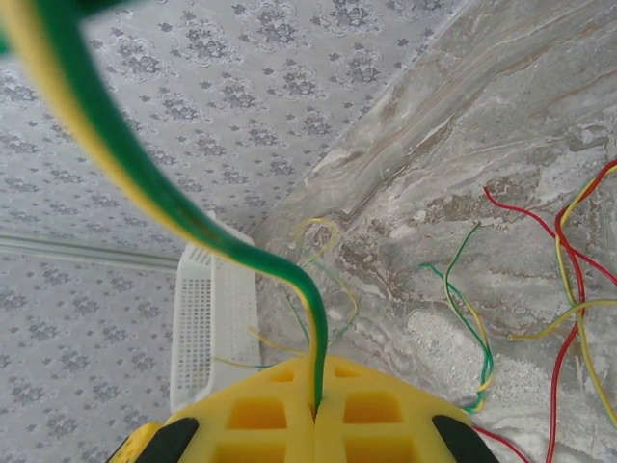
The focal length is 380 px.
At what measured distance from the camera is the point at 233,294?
68.1 cm

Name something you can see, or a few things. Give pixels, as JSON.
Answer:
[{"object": "green-and-yellow cable", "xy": [289, 280]}]

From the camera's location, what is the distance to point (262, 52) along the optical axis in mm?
464

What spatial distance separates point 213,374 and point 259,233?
305mm

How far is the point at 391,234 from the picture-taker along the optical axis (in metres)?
0.445

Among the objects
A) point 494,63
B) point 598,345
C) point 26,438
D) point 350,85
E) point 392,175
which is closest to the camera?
point 598,345

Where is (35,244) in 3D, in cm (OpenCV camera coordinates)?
(-58.6, 2.7, 79.5)

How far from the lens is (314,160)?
0.660 meters

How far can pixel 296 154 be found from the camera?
0.642 meters

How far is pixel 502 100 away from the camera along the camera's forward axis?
34.8 centimetres

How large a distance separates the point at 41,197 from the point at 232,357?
45.7 centimetres

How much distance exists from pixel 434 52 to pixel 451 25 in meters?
0.032

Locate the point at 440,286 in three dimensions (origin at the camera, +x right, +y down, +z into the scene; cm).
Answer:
(12.9, 5.5, 37.2)

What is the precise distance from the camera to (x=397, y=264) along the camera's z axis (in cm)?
42.8

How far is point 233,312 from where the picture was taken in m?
0.664

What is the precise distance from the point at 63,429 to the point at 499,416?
0.763 meters

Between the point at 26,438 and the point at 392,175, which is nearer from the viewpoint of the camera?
the point at 392,175

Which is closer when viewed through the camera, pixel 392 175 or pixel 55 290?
pixel 392 175
